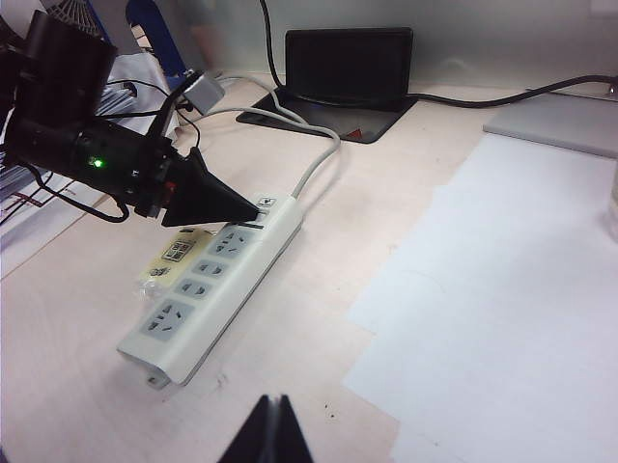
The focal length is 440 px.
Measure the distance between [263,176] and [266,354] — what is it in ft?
0.853

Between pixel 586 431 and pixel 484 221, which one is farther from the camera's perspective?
pixel 484 221

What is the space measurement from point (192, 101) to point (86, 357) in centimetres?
24.2

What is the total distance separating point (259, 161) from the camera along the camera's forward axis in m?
0.569

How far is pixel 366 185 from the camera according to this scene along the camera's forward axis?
464 millimetres

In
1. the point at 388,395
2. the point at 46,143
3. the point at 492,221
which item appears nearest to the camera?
the point at 388,395

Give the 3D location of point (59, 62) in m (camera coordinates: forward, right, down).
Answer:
(0.318, -0.184, -0.121)

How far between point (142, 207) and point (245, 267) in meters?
0.097

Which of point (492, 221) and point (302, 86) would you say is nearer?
point (492, 221)

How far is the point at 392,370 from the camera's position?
0.979 ft

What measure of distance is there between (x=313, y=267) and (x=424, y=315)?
11.2 centimetres

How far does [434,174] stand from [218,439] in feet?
1.020

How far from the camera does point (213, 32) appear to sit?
820mm

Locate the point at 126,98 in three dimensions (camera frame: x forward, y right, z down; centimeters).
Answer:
(71.6, -30.4, -21.3)

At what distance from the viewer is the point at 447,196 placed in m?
0.416

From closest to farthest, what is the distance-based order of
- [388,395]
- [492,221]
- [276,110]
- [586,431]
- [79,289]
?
[586,431] → [388,395] → [492,221] → [79,289] → [276,110]

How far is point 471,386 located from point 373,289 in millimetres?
107

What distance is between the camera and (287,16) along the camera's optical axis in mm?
682

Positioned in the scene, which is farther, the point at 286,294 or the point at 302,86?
the point at 302,86

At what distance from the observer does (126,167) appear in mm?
350

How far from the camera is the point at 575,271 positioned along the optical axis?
317 mm

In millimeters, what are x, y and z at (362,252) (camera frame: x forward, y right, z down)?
(392, 43, 20)

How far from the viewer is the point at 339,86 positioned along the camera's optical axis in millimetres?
637
